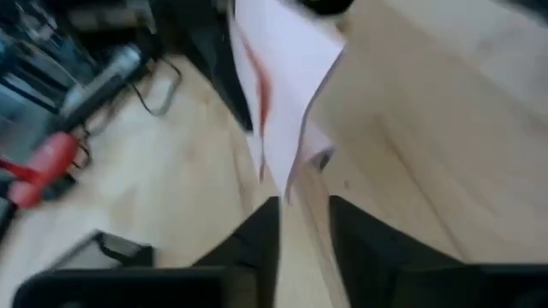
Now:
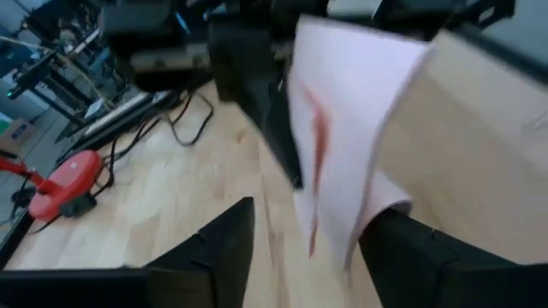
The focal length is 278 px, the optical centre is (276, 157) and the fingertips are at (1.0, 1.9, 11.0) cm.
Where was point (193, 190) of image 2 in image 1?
[167, 157]
